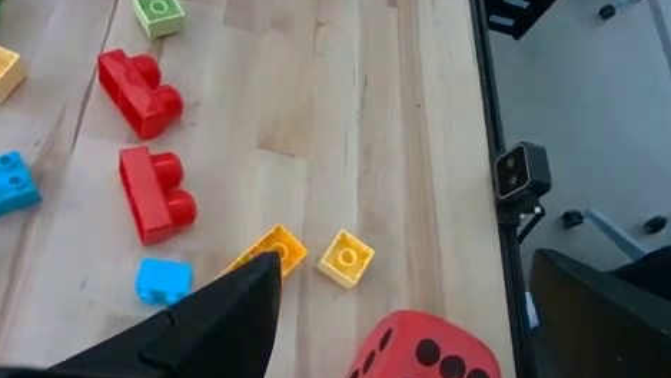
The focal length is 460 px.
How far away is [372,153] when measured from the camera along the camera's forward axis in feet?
1.395

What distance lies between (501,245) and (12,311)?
0.379m

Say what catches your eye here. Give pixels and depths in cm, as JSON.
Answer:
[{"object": "pink-red die", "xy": [422, 377], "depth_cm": 27.6}]

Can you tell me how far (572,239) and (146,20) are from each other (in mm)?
1521

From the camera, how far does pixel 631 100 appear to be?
190.7 centimetres

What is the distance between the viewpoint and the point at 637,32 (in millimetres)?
2126

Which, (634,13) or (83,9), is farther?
(634,13)

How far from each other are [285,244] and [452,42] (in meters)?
0.312

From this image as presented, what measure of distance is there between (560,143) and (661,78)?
0.836 metres

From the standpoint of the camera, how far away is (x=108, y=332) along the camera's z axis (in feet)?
1.027

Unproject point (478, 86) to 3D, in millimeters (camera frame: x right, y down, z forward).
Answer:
(157, -112, 496)

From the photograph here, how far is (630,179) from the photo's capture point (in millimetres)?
1712

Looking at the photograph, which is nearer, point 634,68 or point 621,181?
point 621,181

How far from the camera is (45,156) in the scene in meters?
0.346

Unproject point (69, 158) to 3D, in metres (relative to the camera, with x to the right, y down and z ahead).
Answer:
(-0.194, -0.023, 0.351)

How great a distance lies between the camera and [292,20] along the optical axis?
0.461 meters

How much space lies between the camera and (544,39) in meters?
1.891

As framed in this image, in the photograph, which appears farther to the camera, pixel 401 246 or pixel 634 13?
pixel 634 13
